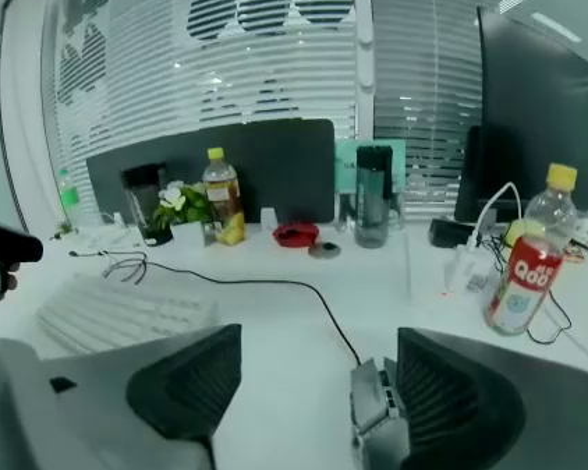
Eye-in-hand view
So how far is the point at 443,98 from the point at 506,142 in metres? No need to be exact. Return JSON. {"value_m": 0.20}
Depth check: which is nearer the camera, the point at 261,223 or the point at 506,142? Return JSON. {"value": "point at 506,142"}
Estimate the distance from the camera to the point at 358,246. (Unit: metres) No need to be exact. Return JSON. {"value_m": 0.42}
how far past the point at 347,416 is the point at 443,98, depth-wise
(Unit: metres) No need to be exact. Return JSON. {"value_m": 0.20}
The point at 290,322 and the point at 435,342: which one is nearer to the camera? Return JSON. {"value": "point at 435,342"}
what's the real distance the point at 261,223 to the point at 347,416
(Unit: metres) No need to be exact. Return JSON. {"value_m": 0.43}
